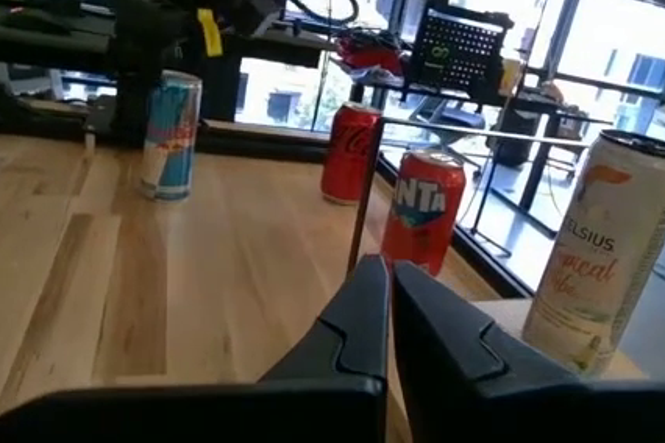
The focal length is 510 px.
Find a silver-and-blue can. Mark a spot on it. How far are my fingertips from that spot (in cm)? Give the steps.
Where the fingertips would meet: at (400, 278), depth ≈ 10.9 cm
Silver-and-blue can: at (174, 102), depth ≈ 53.1 cm
Forward = object depth − fingertip depth = 53.1 − 10.9 = 42.2 cm
Right of the fingertips ≈ -19.7 cm
Down from the fingertips ≈ -11.3 cm
Total distance = √(forward² + right² + down²) = √(42.2² + (-19.7)² + (-11.3)²) = 47.9 cm
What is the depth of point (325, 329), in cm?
7.2
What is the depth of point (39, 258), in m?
0.41
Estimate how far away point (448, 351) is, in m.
0.07
